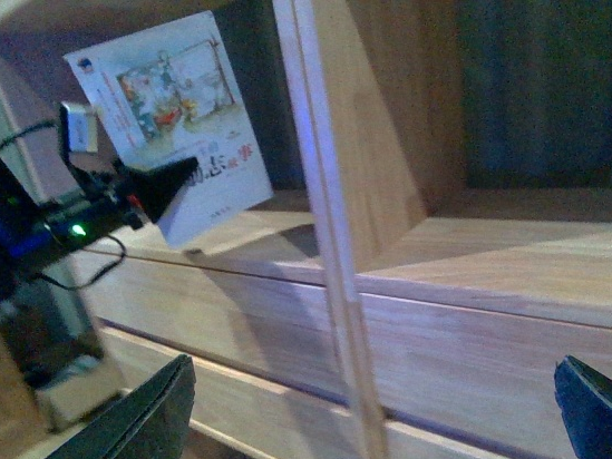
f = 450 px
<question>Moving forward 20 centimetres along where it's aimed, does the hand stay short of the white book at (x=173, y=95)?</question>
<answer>yes</answer>
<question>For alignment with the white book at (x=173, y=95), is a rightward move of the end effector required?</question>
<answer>no</answer>
